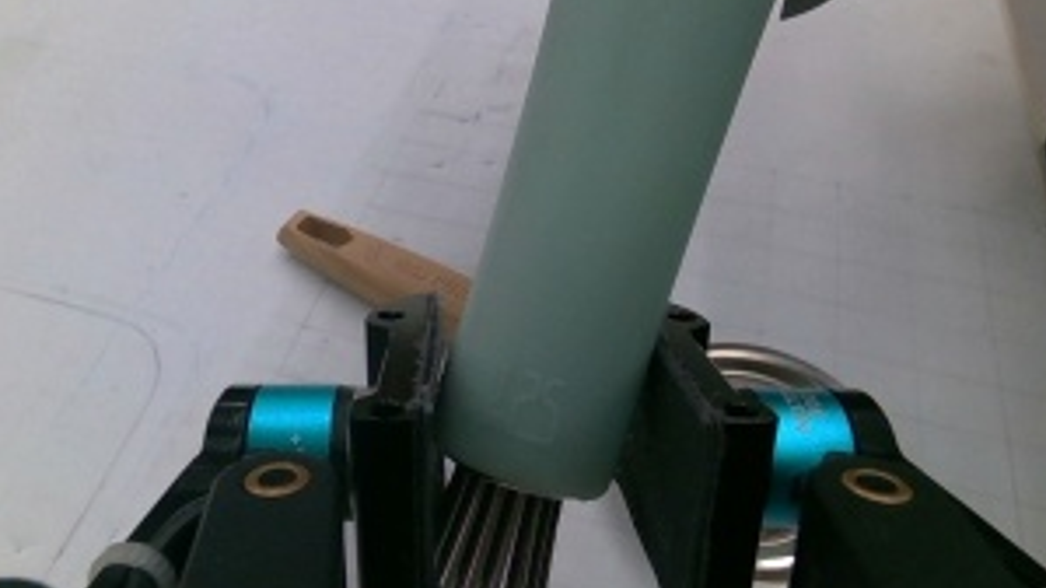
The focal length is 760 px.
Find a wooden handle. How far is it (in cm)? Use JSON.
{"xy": [365, 260], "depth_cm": 24.5}
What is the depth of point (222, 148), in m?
0.306
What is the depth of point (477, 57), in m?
0.340
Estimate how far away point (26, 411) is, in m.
0.233
